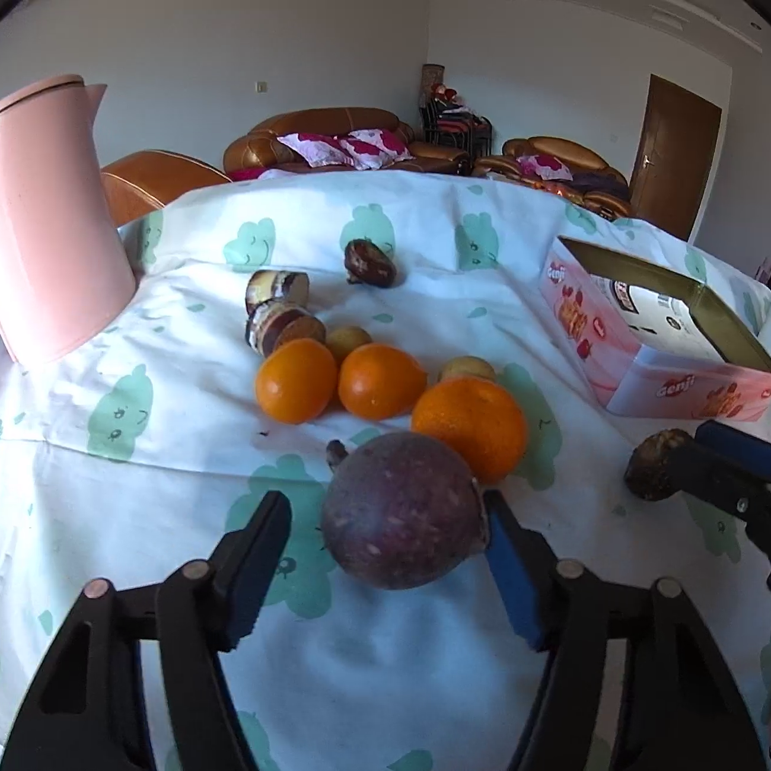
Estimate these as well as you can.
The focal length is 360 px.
> How wide is the round purple fruit at x=404, y=510 from the gripper's point of view? Give it in centimeters.
5 cm
> How far is the round purple fruit at x=404, y=510 from where the picture was taken? Give it in centimeters.
9 cm
> Which is the closer of the two, the dark brown fruit at x=370, y=264 or the tablecloth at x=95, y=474?
The tablecloth
